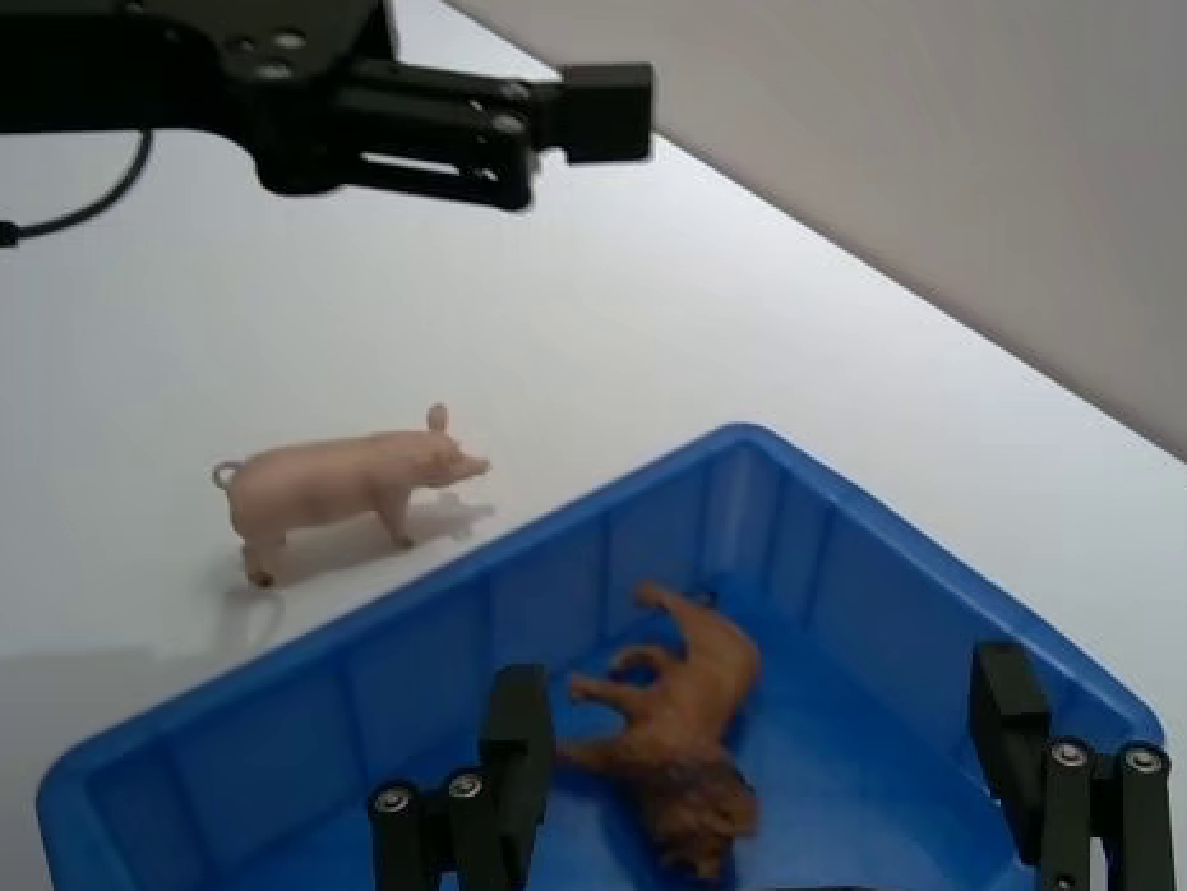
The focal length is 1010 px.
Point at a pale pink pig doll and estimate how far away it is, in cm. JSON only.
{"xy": [284, 491], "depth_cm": 35.3}
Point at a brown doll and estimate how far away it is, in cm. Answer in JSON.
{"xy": [698, 805], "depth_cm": 29.6}
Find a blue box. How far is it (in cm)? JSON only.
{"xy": [205, 825], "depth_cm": 26.7}
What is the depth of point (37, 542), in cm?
37.5
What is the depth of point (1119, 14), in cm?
46.8
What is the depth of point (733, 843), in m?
0.313
